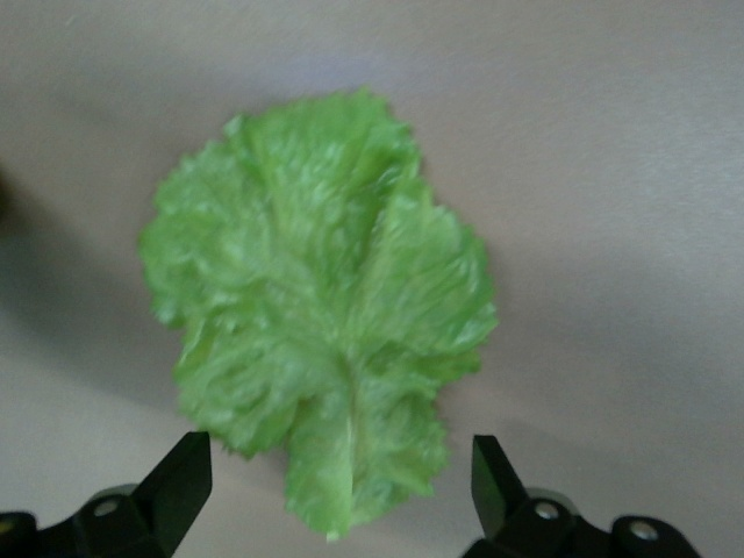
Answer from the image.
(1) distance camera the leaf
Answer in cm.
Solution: 15.2
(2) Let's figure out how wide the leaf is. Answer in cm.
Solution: 11.0
